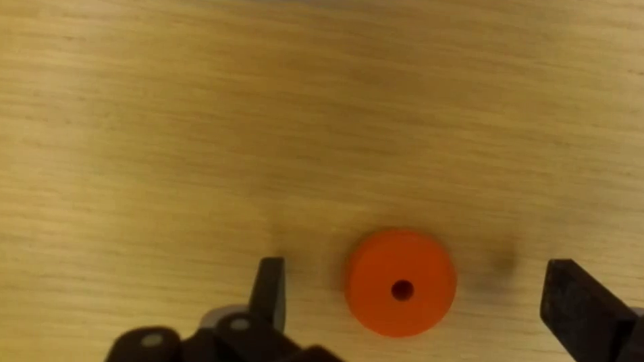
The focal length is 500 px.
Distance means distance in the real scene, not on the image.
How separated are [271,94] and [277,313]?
66 mm

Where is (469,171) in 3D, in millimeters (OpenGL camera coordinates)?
(48, 3, -161)

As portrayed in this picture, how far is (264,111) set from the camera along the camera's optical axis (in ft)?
0.506

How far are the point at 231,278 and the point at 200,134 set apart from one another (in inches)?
1.95

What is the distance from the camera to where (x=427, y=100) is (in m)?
0.155

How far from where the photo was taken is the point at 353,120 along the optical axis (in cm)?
15.6

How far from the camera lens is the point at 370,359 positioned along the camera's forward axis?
0.177 metres

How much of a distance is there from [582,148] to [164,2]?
137 mm

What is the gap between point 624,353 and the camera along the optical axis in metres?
0.096

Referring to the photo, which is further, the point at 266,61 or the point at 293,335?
the point at 293,335

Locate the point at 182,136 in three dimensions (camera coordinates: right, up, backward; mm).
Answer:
(-43, 14, -155)

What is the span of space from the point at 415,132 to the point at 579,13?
0.059 m

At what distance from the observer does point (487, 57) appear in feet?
0.500

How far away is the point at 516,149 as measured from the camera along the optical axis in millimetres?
160

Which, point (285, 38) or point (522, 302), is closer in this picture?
point (285, 38)

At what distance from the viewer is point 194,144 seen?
0.156m

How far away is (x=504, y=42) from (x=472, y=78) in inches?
0.54

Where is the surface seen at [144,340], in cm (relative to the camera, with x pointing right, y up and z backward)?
(-3.8, -3.4, -10.4)

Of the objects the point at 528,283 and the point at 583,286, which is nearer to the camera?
the point at 583,286

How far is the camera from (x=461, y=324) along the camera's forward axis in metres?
0.175

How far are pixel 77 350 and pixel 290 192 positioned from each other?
0.095 m
